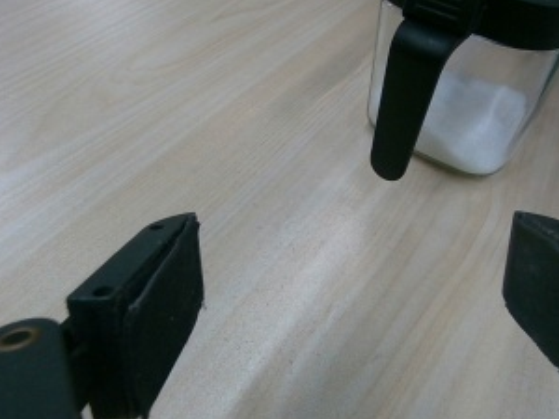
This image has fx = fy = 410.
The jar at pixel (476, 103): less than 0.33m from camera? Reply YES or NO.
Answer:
YES
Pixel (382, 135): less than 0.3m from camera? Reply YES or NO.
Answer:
YES
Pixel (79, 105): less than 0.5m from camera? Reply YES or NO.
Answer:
YES
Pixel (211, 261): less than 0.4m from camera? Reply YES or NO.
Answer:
YES
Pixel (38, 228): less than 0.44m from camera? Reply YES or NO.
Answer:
YES
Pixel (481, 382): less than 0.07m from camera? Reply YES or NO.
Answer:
NO
